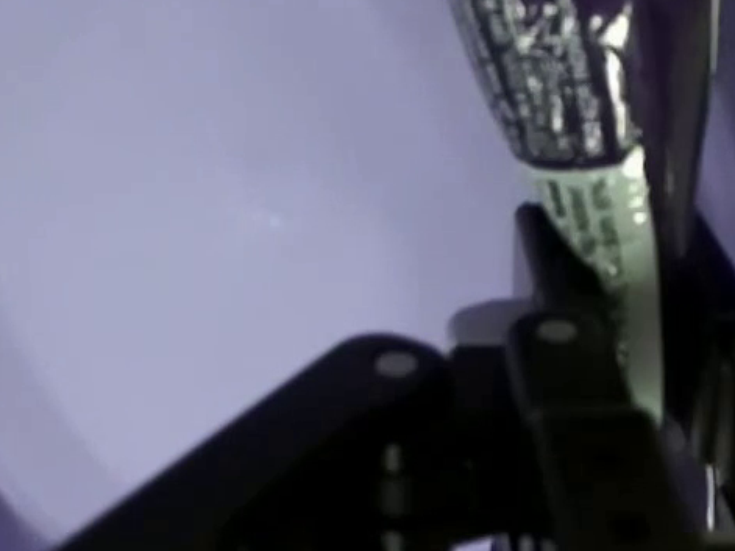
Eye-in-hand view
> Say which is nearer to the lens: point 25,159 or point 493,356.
Point 493,356.
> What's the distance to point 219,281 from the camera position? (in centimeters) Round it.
~21 centimeters.
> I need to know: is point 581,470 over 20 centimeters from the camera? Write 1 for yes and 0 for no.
0
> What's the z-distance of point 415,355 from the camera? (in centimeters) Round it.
~12 centimeters.
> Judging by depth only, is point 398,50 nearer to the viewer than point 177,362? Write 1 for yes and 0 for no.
1
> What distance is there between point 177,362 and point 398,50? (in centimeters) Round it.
~7 centimeters.
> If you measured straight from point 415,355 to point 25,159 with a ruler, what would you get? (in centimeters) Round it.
~11 centimeters.
